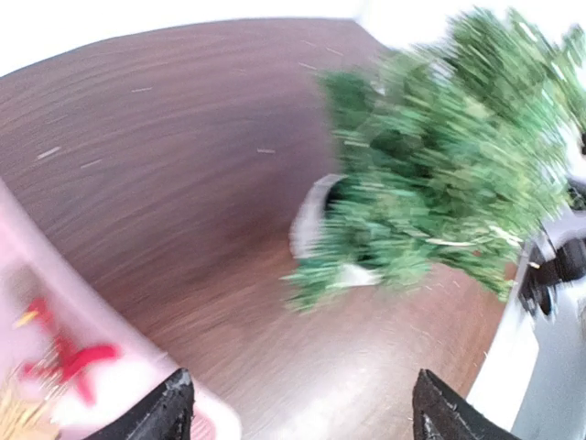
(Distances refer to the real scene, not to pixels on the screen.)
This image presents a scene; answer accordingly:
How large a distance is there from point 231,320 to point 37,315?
17.4 cm

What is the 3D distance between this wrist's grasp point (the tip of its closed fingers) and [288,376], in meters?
0.186

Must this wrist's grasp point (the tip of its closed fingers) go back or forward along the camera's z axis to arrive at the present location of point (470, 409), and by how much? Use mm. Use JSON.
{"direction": "back", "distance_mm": 30}

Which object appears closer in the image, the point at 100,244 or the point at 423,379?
the point at 423,379

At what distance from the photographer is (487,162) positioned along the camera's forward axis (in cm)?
12.4

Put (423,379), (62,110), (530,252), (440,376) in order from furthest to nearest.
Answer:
(530,252), (440,376), (62,110), (423,379)

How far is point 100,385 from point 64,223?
147 millimetres

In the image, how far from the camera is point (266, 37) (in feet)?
1.554

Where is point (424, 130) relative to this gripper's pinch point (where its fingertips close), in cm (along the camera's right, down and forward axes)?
(5.9, -10.1, 4.5)

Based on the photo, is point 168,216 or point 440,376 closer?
point 168,216

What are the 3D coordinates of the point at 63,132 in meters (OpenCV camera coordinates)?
(-0.260, -0.106, 0.257)

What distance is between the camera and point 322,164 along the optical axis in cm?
38.8

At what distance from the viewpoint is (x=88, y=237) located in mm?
233

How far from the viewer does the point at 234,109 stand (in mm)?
366

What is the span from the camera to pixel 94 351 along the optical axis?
0.191 metres

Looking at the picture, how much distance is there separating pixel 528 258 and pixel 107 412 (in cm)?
74.7

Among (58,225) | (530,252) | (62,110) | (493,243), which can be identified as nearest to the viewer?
(493,243)

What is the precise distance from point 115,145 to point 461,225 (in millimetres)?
323

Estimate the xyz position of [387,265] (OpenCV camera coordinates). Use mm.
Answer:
(48, 20, 164)

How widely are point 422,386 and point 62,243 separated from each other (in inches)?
11.38

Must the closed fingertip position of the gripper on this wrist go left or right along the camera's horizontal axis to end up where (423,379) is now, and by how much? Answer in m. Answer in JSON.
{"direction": "right", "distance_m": 0.038}

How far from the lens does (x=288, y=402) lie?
0.249 metres

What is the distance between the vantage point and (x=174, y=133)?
315 mm

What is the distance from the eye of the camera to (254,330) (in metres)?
0.266

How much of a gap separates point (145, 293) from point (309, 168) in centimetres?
23.8

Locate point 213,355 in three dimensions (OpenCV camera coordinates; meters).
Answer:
(-0.075, 0.107, 0.242)

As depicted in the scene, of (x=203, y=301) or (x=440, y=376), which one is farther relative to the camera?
(x=440, y=376)
